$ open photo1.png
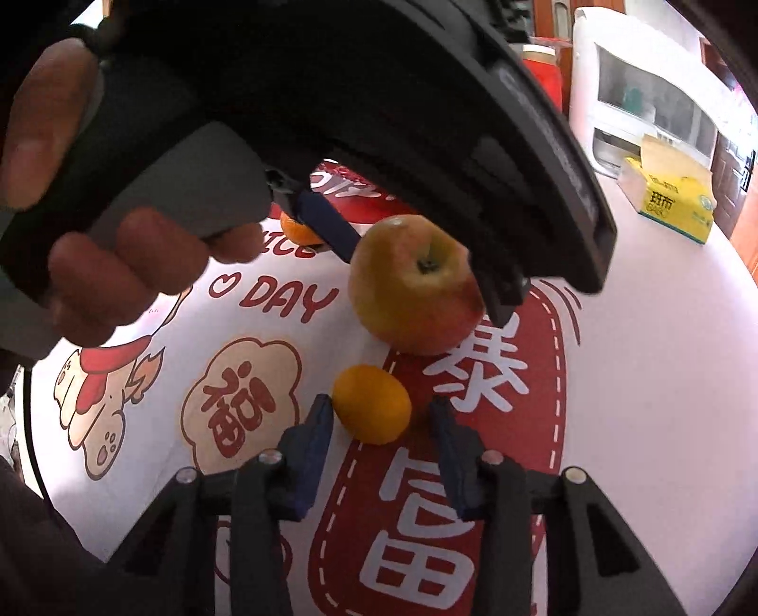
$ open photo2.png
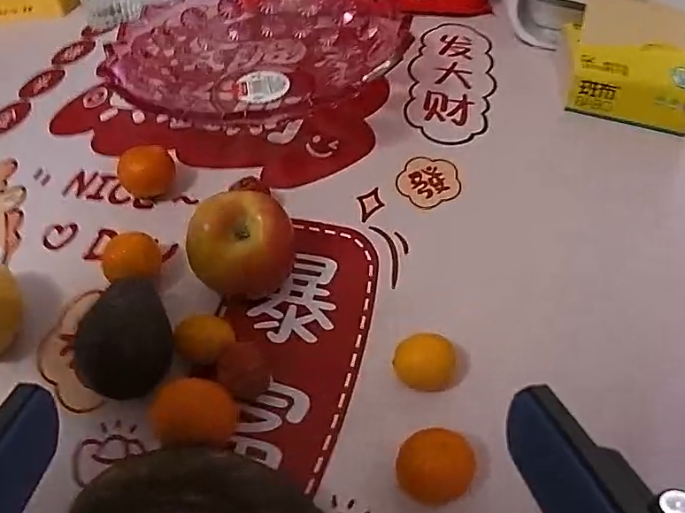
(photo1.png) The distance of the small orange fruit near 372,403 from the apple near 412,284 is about 0.049 m.
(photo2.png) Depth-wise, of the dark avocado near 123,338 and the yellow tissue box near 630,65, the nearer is the dark avocado.
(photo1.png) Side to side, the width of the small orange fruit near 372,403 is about 0.035 m.
